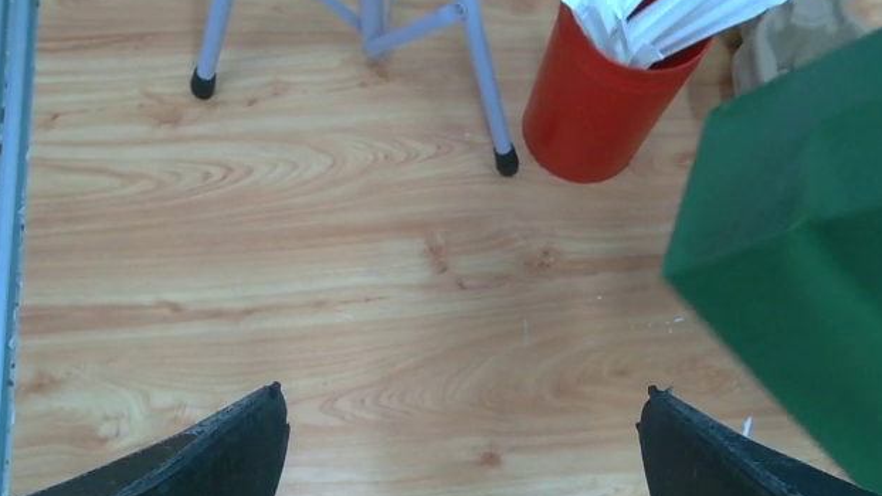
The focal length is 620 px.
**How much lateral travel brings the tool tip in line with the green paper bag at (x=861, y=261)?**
Right 5.2 inches

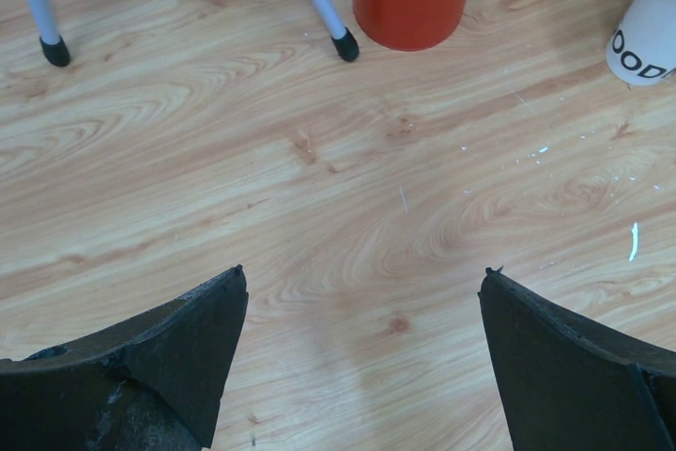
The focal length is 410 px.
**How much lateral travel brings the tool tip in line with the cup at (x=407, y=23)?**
Right 1.4 inches

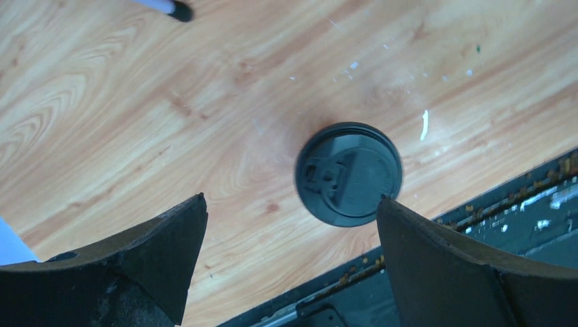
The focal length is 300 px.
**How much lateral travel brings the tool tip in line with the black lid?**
Right 1.7 inches

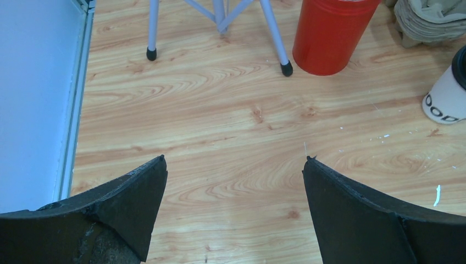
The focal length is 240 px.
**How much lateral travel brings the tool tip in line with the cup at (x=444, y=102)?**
Right 12.1 inches

